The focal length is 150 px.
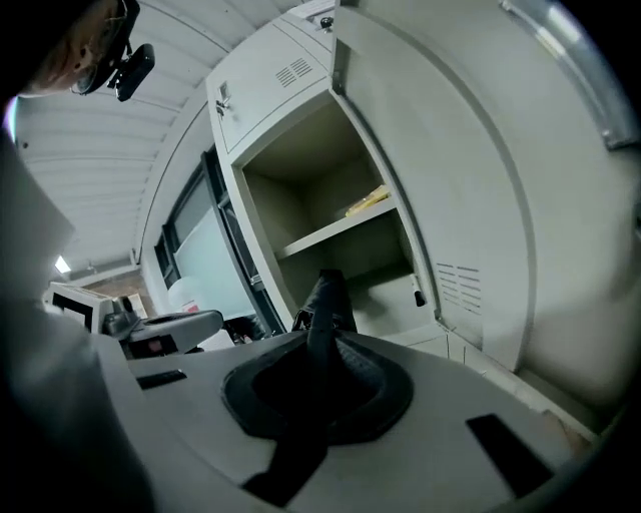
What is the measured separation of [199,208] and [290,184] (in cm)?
171.1

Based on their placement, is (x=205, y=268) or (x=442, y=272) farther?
(x=205, y=268)

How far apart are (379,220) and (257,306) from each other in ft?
4.035

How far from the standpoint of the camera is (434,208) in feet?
0.470

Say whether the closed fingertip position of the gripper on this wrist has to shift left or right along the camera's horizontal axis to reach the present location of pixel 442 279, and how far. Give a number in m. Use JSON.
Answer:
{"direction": "right", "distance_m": 0.173}

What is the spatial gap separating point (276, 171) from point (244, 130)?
182 mm

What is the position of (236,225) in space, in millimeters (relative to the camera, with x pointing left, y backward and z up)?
(754, -1230, 261)

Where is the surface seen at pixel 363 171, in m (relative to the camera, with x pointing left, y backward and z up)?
(-0.163, -0.549, 0.332)

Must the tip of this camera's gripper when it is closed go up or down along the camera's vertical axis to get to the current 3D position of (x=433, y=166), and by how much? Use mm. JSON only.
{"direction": "up", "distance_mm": 139}

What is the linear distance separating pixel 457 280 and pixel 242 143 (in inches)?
16.81

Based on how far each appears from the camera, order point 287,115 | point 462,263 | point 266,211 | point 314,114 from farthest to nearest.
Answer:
point 266,211, point 314,114, point 287,115, point 462,263

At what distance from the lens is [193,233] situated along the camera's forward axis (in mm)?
1584

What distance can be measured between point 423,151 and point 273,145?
0.318m

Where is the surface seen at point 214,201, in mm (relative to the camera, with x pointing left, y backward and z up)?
(1011, -1216, 505)

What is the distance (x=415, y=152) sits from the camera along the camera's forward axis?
0.128 meters

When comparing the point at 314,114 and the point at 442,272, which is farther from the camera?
the point at 314,114

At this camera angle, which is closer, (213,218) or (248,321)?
(213,218)

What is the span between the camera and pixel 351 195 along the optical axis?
58.8cm

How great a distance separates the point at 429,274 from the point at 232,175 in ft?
1.320

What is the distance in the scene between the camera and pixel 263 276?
0.941 feet

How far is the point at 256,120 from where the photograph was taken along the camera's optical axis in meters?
0.228

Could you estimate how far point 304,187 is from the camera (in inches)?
25.13

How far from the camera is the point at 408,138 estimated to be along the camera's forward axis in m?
0.125

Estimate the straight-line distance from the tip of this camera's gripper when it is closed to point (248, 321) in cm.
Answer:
205.2

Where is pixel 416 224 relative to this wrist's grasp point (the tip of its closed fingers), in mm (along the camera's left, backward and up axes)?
(-137, -82, 95)

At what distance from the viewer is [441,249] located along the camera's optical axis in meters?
0.160

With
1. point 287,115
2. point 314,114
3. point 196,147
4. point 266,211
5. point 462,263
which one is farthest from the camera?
point 196,147
